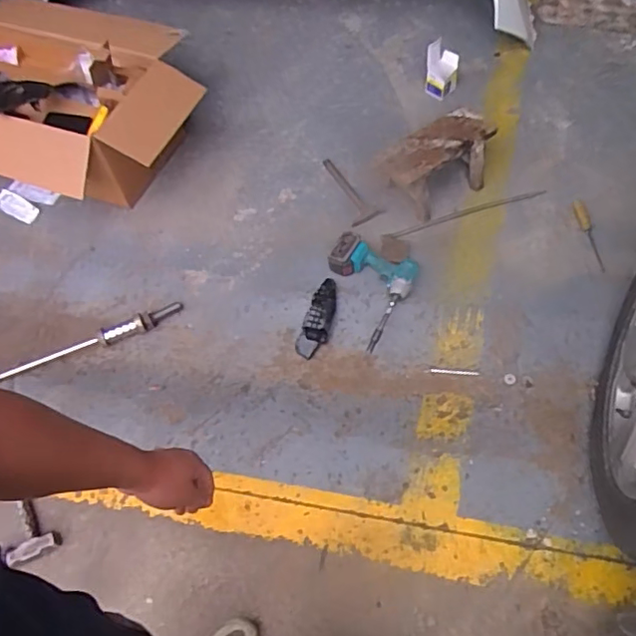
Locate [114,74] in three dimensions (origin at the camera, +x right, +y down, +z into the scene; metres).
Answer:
(-0.627, -0.750, 1.739)

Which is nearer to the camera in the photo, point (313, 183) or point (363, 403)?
point (363, 403)

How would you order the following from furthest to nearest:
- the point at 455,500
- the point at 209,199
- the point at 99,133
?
the point at 209,199 > the point at 99,133 > the point at 455,500

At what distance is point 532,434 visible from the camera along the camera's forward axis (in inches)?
55.95

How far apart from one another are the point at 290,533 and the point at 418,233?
944 millimetres

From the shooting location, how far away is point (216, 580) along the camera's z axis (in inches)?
51.70

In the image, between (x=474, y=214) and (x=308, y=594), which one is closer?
(x=308, y=594)

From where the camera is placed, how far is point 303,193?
185.3 centimetres

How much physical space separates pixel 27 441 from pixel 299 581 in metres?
0.97

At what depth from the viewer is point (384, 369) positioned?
1570 millimetres

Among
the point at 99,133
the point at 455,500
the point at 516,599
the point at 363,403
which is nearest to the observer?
the point at 516,599

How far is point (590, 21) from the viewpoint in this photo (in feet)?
7.33

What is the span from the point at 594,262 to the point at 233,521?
4.041ft

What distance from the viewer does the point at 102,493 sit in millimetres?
1422

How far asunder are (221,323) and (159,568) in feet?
2.21

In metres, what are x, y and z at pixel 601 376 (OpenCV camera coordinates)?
(0.737, 0.152, 1.469)

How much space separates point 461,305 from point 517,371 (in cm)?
24.2

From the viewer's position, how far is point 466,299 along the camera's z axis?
163.5cm

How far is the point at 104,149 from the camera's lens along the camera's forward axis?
5.392 feet

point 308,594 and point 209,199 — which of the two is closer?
point 308,594

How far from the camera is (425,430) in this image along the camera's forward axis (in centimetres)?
145.2

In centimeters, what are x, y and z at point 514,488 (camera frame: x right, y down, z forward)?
(46.6, 40.5, 133.9)

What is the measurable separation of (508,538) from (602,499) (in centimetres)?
22.7
